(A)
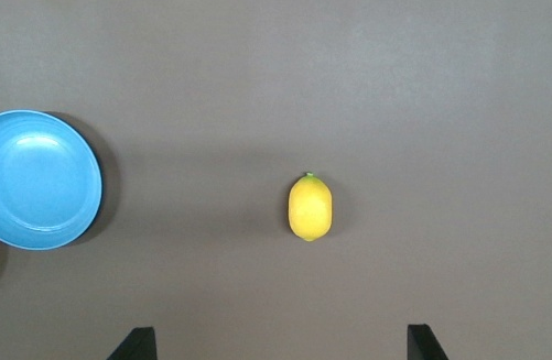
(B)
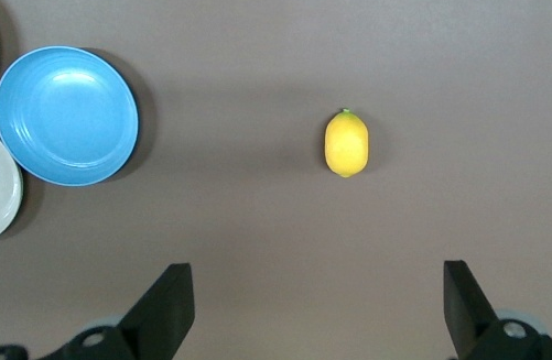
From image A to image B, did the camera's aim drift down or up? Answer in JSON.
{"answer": "down"}
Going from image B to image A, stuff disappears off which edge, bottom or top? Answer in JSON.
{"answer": "bottom"}
